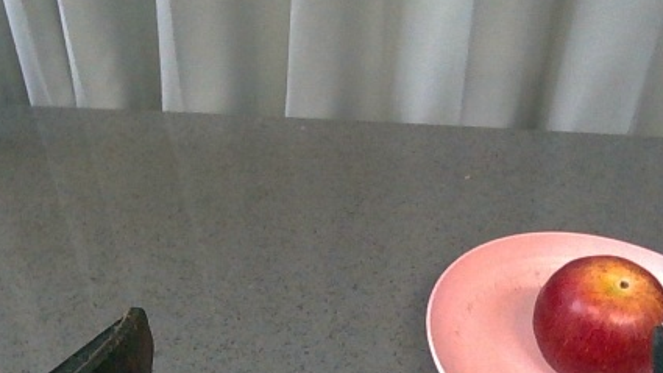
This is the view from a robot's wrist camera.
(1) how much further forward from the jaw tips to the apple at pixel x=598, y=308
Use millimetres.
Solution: 202 millimetres
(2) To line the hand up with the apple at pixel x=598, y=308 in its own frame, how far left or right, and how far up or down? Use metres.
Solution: 0.141 metres to the right; 0.161 metres down
